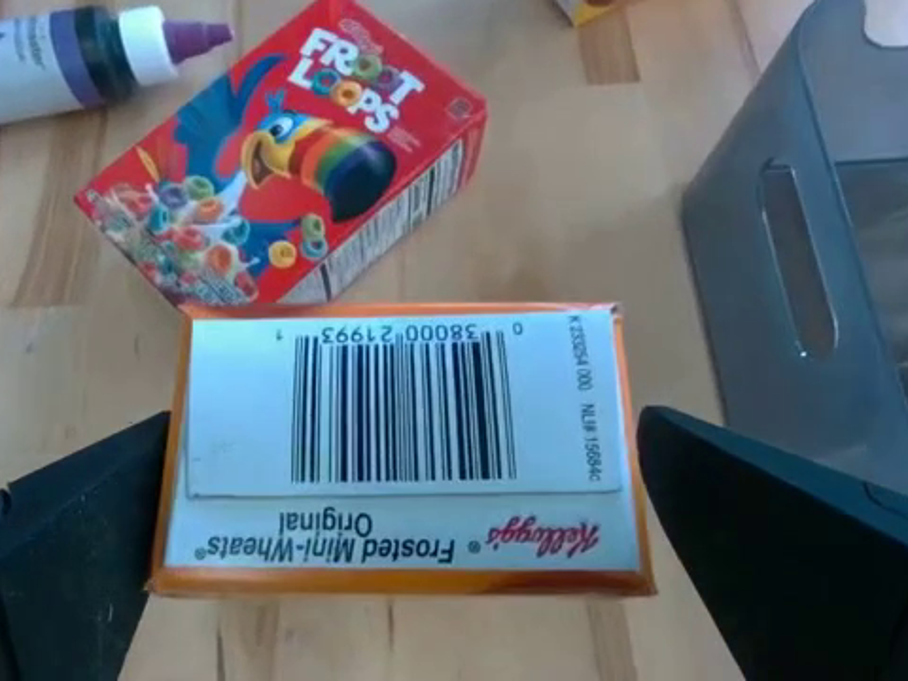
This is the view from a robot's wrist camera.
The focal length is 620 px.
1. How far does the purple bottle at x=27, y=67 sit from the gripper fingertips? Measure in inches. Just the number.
8.2
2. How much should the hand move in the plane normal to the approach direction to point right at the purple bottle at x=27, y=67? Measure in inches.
5.3 left, then 2.8 up
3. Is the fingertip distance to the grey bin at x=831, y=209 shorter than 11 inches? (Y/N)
Y
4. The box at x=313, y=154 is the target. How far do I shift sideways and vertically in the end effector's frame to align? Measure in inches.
1.1 left, then 1.6 up
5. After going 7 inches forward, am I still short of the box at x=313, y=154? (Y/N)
N
